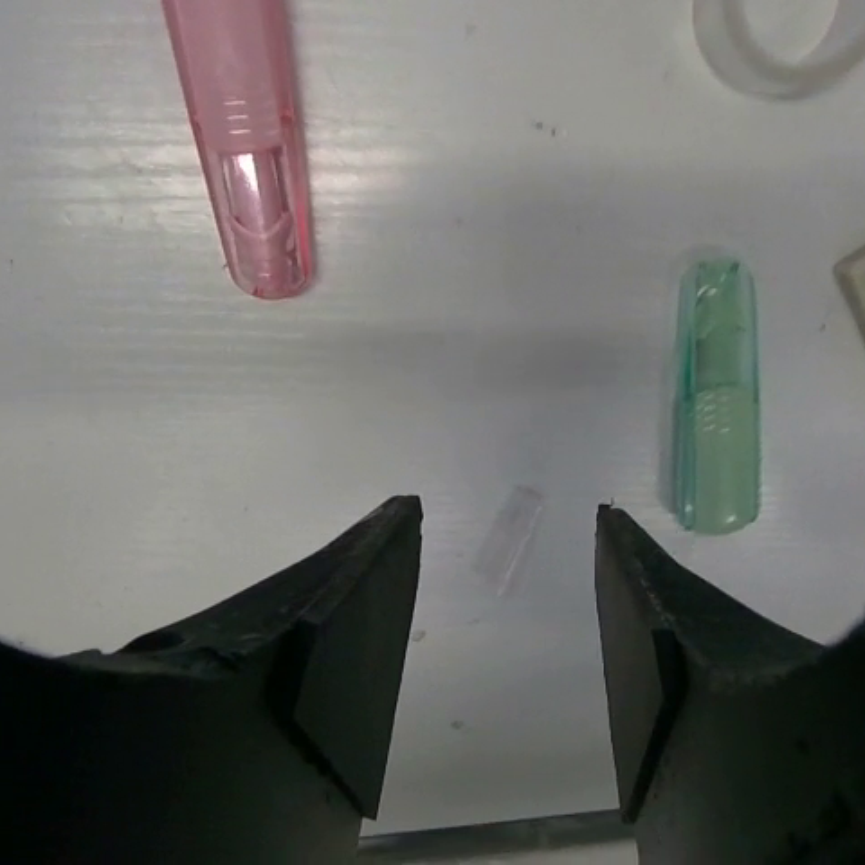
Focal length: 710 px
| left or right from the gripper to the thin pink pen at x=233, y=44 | Left. |
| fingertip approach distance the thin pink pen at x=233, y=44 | 9.5 centimeters. |
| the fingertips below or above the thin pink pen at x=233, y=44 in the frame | Below. |
